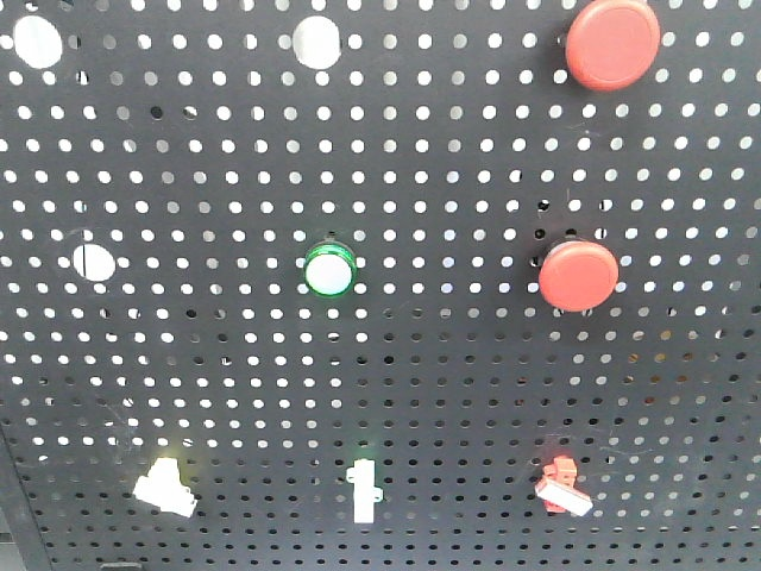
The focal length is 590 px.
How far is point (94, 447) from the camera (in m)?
0.379
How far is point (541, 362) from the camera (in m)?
0.344
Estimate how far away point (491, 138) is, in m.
0.285
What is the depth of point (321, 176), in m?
0.293
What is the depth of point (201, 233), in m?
0.305
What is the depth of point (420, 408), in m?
0.357
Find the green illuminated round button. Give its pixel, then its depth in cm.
(329, 268), 30.2 cm
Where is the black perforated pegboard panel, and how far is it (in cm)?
(285, 284), 32.0 cm
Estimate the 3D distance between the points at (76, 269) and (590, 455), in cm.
32.9
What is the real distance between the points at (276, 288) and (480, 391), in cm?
13.6
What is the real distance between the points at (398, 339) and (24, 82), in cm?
22.6
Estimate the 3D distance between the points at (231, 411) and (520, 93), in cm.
24.5
